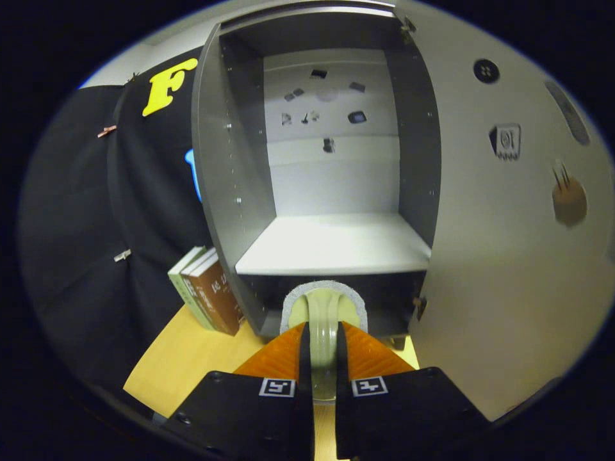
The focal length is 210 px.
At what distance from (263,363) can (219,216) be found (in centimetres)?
28.1

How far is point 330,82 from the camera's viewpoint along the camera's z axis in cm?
42.4

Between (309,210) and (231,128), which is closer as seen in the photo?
(231,128)

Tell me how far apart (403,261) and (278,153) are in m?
0.429

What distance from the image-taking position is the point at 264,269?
358mm

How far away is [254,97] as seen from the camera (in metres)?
0.405

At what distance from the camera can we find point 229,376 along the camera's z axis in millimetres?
67

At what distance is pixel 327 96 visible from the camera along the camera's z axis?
44.3 centimetres

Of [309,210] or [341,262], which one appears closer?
[341,262]

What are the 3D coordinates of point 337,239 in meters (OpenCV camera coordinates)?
(0.064, 0.021, 0.437)

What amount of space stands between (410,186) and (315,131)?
11.21 inches

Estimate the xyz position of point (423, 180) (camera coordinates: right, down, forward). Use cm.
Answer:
(22.5, -11.7, 35.9)

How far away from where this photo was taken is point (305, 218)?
572mm

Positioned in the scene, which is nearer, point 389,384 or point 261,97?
point 389,384

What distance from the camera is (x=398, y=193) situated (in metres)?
0.526

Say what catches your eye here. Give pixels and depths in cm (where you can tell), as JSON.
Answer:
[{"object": "cabinet", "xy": [229, 191], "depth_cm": 34.8}, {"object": "books", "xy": [207, 291]}, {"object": "tabletop", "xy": [191, 364]}, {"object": "pale white shelf", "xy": [332, 247], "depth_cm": 40.9}]

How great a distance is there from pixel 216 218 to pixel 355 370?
303 millimetres

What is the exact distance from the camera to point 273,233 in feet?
1.626
